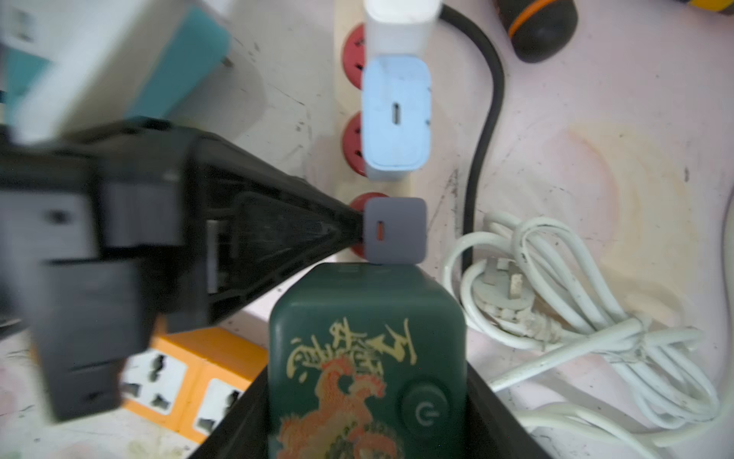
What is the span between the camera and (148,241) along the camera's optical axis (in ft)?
0.206

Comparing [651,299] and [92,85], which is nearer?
[92,85]

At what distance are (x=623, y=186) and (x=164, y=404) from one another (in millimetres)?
324

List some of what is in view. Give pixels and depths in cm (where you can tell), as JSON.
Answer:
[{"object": "cream power strip", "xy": [341, 99], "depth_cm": 17.0}, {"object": "coiled white cable", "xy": [556, 297]}, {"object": "dark green cube plug", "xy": [357, 337], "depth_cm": 7.0}, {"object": "screwdriver", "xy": [532, 23], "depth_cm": 14.5}]

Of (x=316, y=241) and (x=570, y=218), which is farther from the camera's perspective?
(x=570, y=218)

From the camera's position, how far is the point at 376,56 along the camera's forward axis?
0.104 metres

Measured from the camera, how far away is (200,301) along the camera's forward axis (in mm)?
94

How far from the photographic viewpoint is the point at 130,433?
19.1 cm

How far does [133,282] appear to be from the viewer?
62mm

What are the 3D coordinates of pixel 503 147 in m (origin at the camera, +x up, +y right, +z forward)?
(0.049, 0.095, 0.174)

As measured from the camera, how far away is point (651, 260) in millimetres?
175

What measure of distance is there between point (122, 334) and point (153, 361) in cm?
12.5

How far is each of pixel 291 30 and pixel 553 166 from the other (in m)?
0.198

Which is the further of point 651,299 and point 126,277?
point 651,299

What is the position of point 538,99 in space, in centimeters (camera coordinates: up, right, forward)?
(7.8, 11.8, 17.3)

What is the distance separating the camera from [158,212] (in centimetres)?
6.2

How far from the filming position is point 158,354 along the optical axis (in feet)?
0.510

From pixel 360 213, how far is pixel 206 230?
69 millimetres
